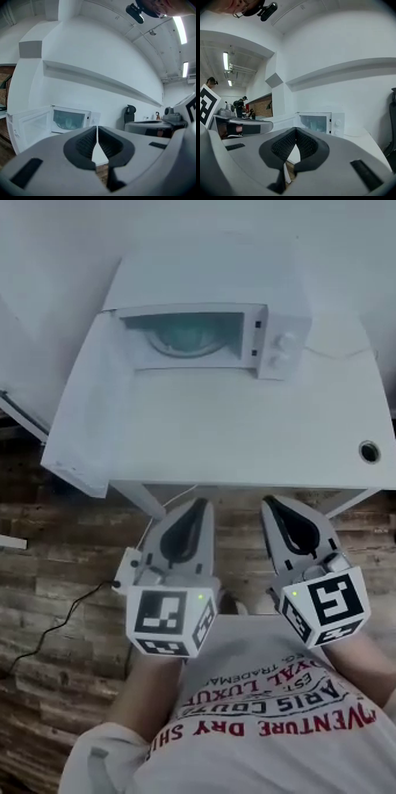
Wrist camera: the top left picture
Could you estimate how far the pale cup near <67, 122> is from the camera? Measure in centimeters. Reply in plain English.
The pale cup near <67, 122> appears at a camera distance of 46.7 cm.
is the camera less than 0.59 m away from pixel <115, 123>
nope
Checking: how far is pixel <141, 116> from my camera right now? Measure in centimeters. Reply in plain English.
From where the picture was taken, pixel <141, 116> is about 137.2 cm away.
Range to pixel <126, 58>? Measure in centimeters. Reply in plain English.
Pixel <126, 58> sits 97.7 cm from the camera.
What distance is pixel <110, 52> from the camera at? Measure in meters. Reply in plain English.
From where the picture was taken, pixel <110, 52> is about 0.808 m away.
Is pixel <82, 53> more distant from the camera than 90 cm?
nope
